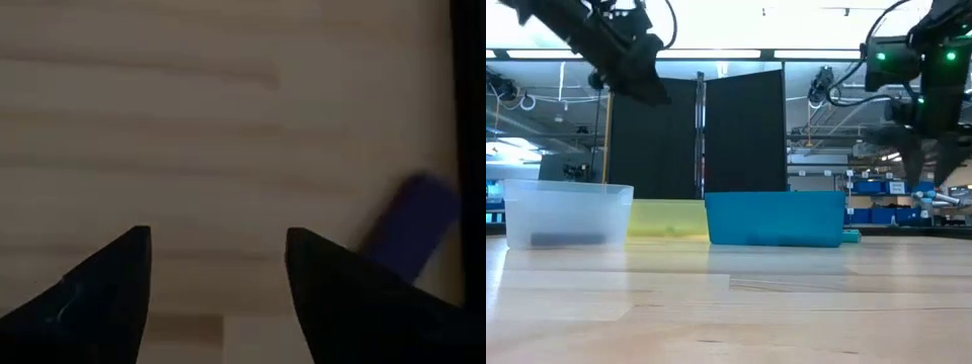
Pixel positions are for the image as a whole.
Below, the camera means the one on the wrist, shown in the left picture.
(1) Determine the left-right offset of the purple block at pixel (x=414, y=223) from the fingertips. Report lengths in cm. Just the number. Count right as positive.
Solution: +9.6
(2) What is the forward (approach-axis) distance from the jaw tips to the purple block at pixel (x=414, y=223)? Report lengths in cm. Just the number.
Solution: 7.1
